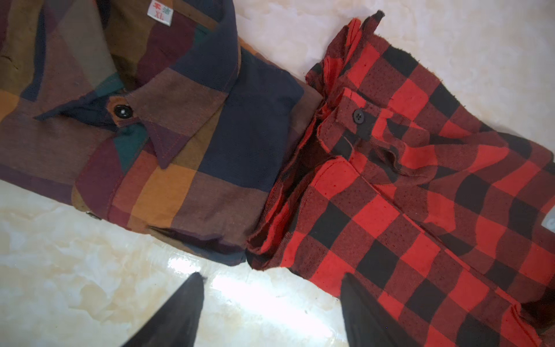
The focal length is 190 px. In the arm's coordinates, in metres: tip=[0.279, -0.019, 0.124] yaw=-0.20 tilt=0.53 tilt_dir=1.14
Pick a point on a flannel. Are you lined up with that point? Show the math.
Flannel: pixel (153, 125)
Going straight down, the gripper lands at: (258, 245)
Error right in the picture ≈ -0.089 m
Error up in the picture ≈ 0.094 m
Picture right, in the arm's axes = (cos(yaw), sin(yaw)) = (cos(-0.20), sin(-0.20)) = (0.980, -0.199)
Picture up, in the arm's axes = (-sin(yaw), cos(yaw)) = (0.199, 0.980)
Move = error right × picture right + error up × picture up = -0.089 × (0.980, -0.199) + 0.094 × (0.199, 0.980) = (-0.069, 0.110) m
New position = tip + move = (0.279, -0.019) + (-0.069, 0.110) = (0.210, 0.091) m
Length of the move = √((-0.069)² + 0.110²) = 0.130 m
Lined up (within 0.02 m)? 0.130 ≥ 0.02, so no
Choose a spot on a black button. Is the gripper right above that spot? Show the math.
Black button: pixel (122, 110)
Going straight down, the gripper lands at: (258, 245)
Error right in the picture ≈ -0.110 m
Error up in the picture ≈ 0.103 m
Picture right, in the arm's axes = (cos(yaw), sin(yaw)) = (cos(-0.20), sin(-0.20)) = (0.980, -0.199)
Picture up, in the arm's axes = (-sin(yaw), cos(yaw)) = (0.199, 0.980)
Move = error right × picture right + error up × picture up = -0.110 × (0.980, -0.199) + 0.103 × (0.199, 0.980) = (-0.087, 0.123) m
New position = tip + move = (0.279, -0.019) + (-0.087, 0.123) = (0.192, 0.104) m
Length of the move = √((-0.087)² + 0.123²) = 0.151 m
Lined up (within 0.02 m)? 0.151 ≥ 0.02, so no
